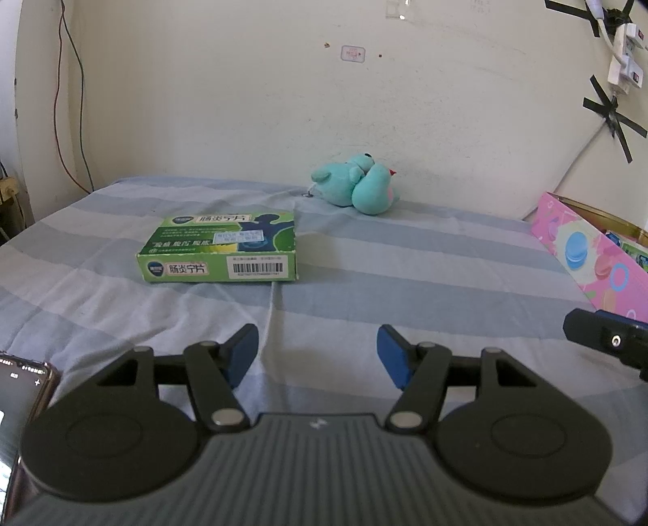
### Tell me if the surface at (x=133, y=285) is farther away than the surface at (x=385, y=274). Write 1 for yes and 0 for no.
0

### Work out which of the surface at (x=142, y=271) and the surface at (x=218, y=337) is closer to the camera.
The surface at (x=218, y=337)

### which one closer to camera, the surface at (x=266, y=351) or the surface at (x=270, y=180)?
The surface at (x=266, y=351)

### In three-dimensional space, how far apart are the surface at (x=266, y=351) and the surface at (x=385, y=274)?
5.0 inches

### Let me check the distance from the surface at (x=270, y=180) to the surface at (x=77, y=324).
14.4 inches

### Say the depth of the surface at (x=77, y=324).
6.5 inches

